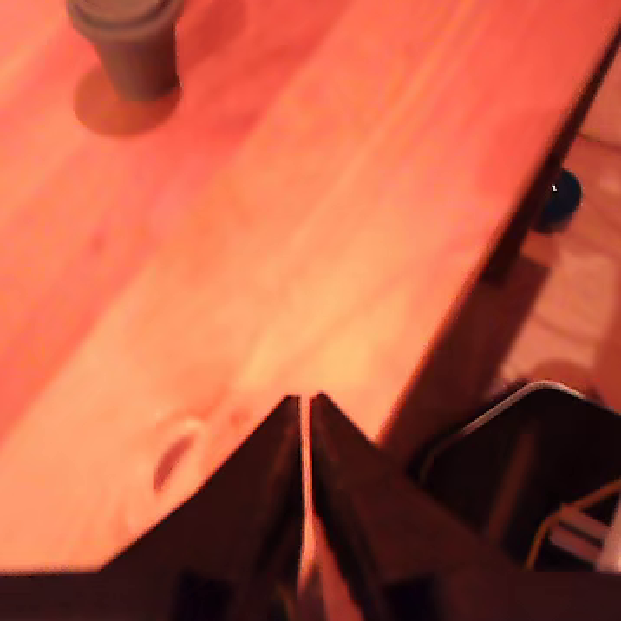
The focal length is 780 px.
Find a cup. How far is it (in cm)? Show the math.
Location: (125, 0)
Opposite edges: (72, 21), (174, 27)
Apparent size = √((174 - 72)² + (27 - 21)²) = 102 px
Physical size ≈ 3.1 cm
Distance = focal length · physical size / apparent size = 780 · 3.1 / 102 = 23.7 cm
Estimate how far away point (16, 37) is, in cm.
28.7
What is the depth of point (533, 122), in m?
0.264
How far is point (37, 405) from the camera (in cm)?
21.9
